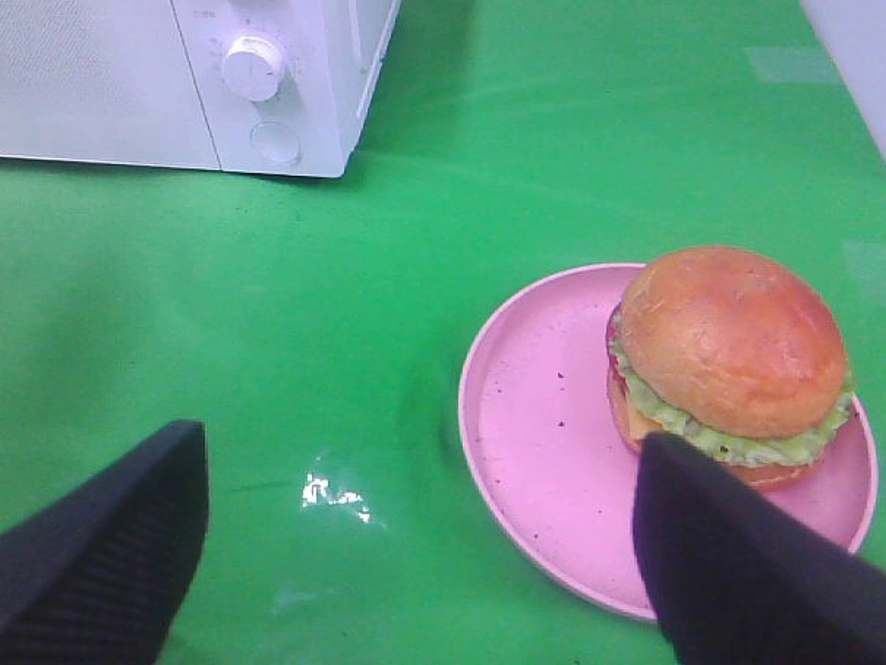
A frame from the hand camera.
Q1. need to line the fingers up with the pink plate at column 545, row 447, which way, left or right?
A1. right

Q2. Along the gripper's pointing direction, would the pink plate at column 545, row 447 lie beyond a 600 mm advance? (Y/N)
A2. N.

